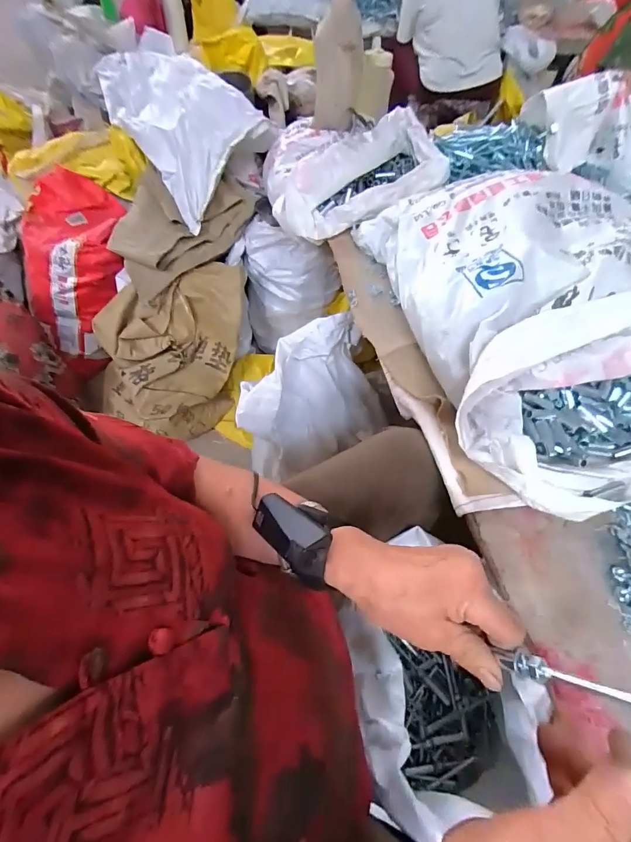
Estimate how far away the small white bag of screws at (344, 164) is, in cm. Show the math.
Endpoints: (272, 214), (431, 138)
Actual size ≈ 36.6 cm
Size in the image = √((431 − 272)² + (214 − 138)²) = 176 px
Focal length ≈ 400 px
Depth = focal length × actual size ÷ size in the image = 400 × 36.6 ÷ 176 = 83.2 cm
